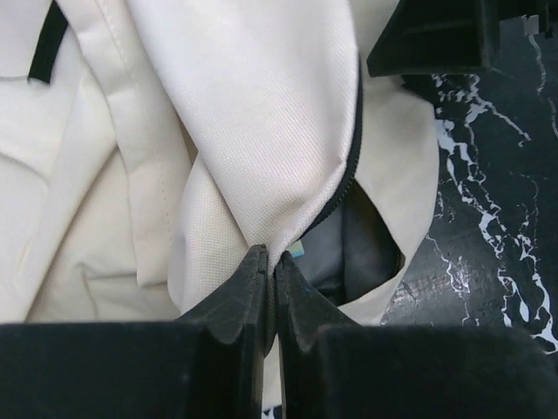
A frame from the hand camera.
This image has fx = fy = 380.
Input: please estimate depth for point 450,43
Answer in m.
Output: 0.19 m
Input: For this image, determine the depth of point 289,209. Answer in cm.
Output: 14 cm
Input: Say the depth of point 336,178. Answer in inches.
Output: 5 in
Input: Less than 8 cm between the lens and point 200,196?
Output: No
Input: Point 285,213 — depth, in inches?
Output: 6 in
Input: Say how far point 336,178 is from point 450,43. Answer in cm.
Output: 12 cm
